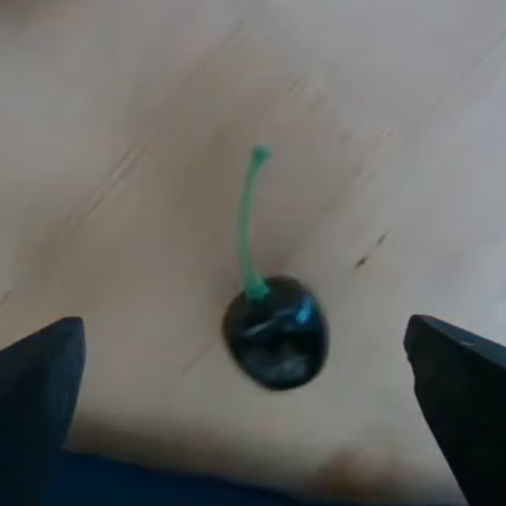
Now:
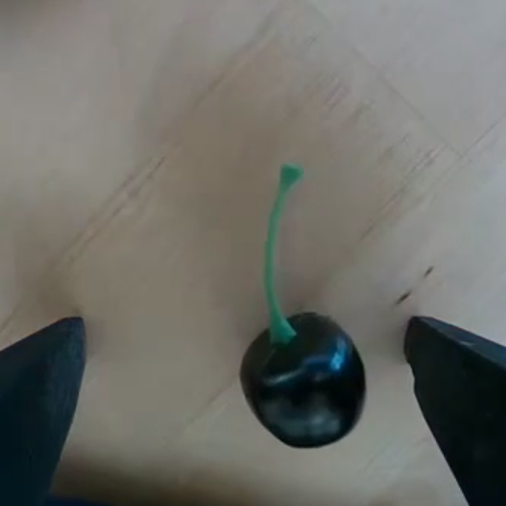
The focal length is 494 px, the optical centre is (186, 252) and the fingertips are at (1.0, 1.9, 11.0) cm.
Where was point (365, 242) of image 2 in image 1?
[329, 213]
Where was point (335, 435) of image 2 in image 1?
[303, 378]
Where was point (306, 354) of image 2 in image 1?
[277, 308]
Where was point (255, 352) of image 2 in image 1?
[234, 309]
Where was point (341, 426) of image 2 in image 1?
[307, 370]
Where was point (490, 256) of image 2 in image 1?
[433, 225]
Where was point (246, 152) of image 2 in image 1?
[222, 137]
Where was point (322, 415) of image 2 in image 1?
[292, 361]
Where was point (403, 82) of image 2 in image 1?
[354, 75]
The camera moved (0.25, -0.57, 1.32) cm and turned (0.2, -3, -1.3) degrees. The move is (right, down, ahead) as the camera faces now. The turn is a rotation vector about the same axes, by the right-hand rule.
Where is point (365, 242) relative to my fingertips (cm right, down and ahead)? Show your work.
Same point in image 1: (329, 213)
Lens distortion: small
Corrected for the turn = (329, 213) rotated by (-0.2, 3, 1.3) degrees = (358, 218)
Parallax in y = 218 - 242 = -24 px
Pixels from centre = 218 - 252 = -34 px
Depth = (focal length × move down - pixels from centre × move ahead) / parallax = (494 × (-0.57) - (-34) × 1.32) / (-24) = (-281.58 - (-44.88)) / (-24) = -236.7 / (-24) = 9.9 cm
Right of the camera = (x - centre x) × depth / focal length = (365 - 186) × 9.9 / 494 = 3.6 cm
Down from the camera = (y - centre y) × depth / focal length = (242 - 252) × 9.9 / 494 = -0.2 cm
Offset = (right, down, depth) - fingertips = (3.6, -0.2, 9.9) - (1.0, 1.9, 11.0) = (2.6, -2.1, -1.1) cm
Between the fingers? no
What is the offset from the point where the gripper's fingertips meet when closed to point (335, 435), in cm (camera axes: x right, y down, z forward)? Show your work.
Same point in image 1: (303, 378)
Lens distortion: small
Corrected for the turn = (303, 378) rotated by (-0.2, 3, 1.3) degrees = (328, 385)
Parallax in y = 385 - 435 = -50 px
Pixels from centre = 385 - 252 = 133 px
Depth = (focal length × move down - pixels from centre × move ahead) / parallax = (494 × (-0.57) - 133 × 1.32) / (-50) = (-281.58 - 175.56) / (-50) = -457.14 / (-50) = 9.1 cm
Right of the camera = (x - centre x) × depth / focal length = (335 - 186) × 9.1 / 494 = 2.7 cm
Down from the camera = (y - centre y) × depth / focal length = (435 - 252) × 9.1 / 494 = 3.4 cm
Offset = (right, down, depth) - fingertips = (2.7, 3.4, 9.1) - (1.0, 1.9, 11.0) = (1.7, 1.5, -1.9) cm
Between the fingers? yes
